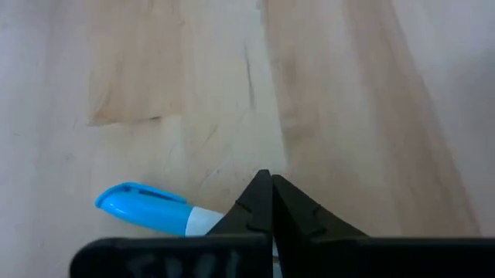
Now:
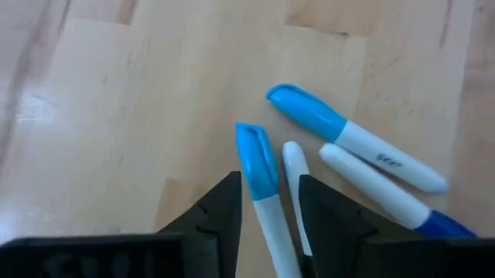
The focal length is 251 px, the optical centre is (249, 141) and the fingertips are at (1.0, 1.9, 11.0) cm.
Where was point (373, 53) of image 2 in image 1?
[189, 130]
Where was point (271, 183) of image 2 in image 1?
out of view
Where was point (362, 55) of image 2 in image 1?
[179, 134]
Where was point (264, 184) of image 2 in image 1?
out of view
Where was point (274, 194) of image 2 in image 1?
out of view
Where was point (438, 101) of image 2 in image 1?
[268, 160]
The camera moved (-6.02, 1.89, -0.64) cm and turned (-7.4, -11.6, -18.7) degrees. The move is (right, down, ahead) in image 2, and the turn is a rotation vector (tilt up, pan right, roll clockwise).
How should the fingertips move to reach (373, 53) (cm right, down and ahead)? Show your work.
Same point in image 1: (189, 130)
Lens distortion: small
Corrected for the turn = (189, 130) rotated by (7.4, 11.6, 18.7) degrees = (251, 88)
Parallax in x = 251 - 373 = -122 px
Pixels from centre = 251 - 249 = 2 px
Depth = (focal length * move right - pixels from centre * move ahead) / parallax = (251 * (-6.02) - 2 * (-0.64)) / (-122) = (-1511.02 - (-1.28)) / (-122) = -1509.74 / (-122) = 12.4 cm
Right of the camera = (x - centre x) * depth / focal length = (373 - 249) * 12.4 / 251 = 6.1 cm
Down from the camera = (y - centre y) * depth / focal length = (53 - 141) * 12.4 / 251 = -4.3 cm
From the fingertips = (right, down, depth) - fingertips = (6.1, -4.3, 12.4) - (1.0, 1.9, 11.0) = (5.1, -6.2, 1.4) cm
Would closing now pinch that exact spot? no
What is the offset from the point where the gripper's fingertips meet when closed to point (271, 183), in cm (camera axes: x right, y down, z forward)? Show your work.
Same point in image 1: out of view, so can't triangulate
Depth ≈ 11.3 cm
Right of the camera = (x - centre x) * depth / focal length = (271 - 249) * 11.3 / 251 = 1.0 cm
Down from the camera = (y - centre y) * depth / focal length = (183 - 141) * 11.3 / 251 = 1.9 cm
From the fingertips = (right, down, depth) - fingertips = (1.0, 1.9, 11.3) - (1.0, 1.9, 11.0) = (0.0, 0.0, 0.3) cm
Would closing now pinch that exact spot? yes
